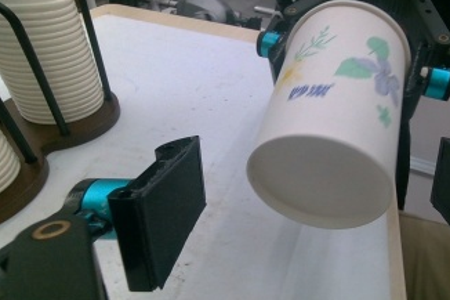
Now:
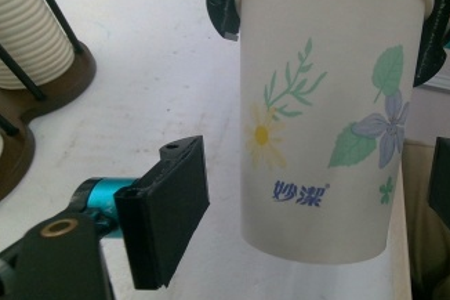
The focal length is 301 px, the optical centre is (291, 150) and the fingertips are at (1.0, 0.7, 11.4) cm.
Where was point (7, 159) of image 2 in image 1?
[19, 184]
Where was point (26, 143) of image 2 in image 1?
[41, 171]
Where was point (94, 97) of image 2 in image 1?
[113, 138]
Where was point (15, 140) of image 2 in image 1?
[32, 168]
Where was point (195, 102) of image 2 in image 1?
[206, 152]
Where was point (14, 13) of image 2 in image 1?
[64, 59]
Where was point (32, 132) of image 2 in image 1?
[48, 163]
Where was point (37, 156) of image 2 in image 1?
[47, 186]
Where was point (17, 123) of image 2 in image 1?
[37, 152]
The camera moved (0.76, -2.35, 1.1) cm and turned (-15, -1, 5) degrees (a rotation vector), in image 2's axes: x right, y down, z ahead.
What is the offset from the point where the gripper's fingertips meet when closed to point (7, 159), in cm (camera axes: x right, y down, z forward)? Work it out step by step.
Match in image 1: (19, 184)
Lens distortion: small
Without the rotation = (19, 184) rotated by (15, 1, -5) degrees = (30, 128)
Parallax in y = 128 - 159 = -31 px
Pixels from centre = 128 - 150 = -22 px
Depth = (focal length · move down - pixels from centre · move ahead) / parallax = (301 · (-2.35) - (-22) · 1.1) / (-31) = (-707.35 - (-24.2)) / (-31) = -683.15 / (-31) = 22.0 cm
Right of the camera ≈ -21.0 cm
Down from the camera ≈ 0.7 cm
Offset = (right, down, depth) - fingertips = (-21.0, 0.7, 22.0) - (1.0, 0.7, 11.4) = (-22.0, 0.0, 10.6) cm
Between the fingers? no
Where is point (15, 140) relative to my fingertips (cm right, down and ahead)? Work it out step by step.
Match in image 1: (32, 168)
Lens distortion: small
Without the rotation = (32, 168) rotated by (15, 1, -5) degrees = (38, 111)
Parallax in y = 111 - 140 = -29 px
Pixels from centre = 111 - 150 = -39 px
Depth = (focal length · move down - pixels from centre · move ahead) / parallax = (301 · (-2.35) - (-39) · 1.1) / (-29) = (-707.35 - (-42.9)) / (-29) = -664.45 / (-29) = 22.9 cm
Right of the camera ≈ -21.2 cm
Down from the camera ≈ -0.8 cm
Offset = (right, down, depth) - fingertips = (-21.2, -0.8, 22.9) - (1.0, 0.7, 11.4) = (-22.2, -1.5, 11.5) cm
Between the fingers? no
